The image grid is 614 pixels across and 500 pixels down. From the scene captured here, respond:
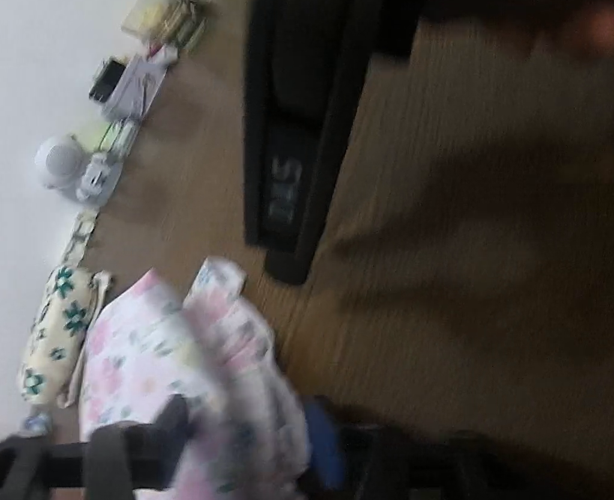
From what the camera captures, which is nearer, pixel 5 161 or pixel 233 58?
pixel 233 58

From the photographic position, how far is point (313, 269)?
204 millimetres

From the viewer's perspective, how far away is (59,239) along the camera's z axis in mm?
630

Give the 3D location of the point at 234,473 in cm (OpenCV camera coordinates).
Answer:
(-2.3, 7.4, 13.4)

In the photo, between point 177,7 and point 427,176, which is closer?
point 427,176

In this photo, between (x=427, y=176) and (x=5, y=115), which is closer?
(x=427, y=176)

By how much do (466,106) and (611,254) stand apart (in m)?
0.09

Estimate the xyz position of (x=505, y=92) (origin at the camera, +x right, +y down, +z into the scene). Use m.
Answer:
(0.080, -0.063, 0.158)

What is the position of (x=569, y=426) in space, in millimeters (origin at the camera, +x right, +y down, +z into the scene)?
(72, 44, 97)

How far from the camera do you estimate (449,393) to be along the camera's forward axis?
0.13 m

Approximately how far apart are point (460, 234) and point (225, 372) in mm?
102

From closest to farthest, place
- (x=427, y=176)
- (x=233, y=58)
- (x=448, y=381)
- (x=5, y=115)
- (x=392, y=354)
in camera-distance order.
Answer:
(x=448, y=381)
(x=392, y=354)
(x=427, y=176)
(x=233, y=58)
(x=5, y=115)

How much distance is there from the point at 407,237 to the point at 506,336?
59 millimetres

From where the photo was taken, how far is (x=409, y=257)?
16.5cm

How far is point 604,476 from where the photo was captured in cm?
8.4

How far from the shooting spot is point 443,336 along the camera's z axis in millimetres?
140

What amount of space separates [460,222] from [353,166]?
7.2cm

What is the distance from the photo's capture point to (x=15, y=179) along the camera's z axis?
0.58 m

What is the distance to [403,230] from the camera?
0.564 ft

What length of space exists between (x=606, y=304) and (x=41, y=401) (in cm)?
47.6

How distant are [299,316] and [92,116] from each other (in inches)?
25.02

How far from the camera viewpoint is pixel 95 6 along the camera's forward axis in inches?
25.56

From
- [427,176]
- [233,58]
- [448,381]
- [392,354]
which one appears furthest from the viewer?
[233,58]
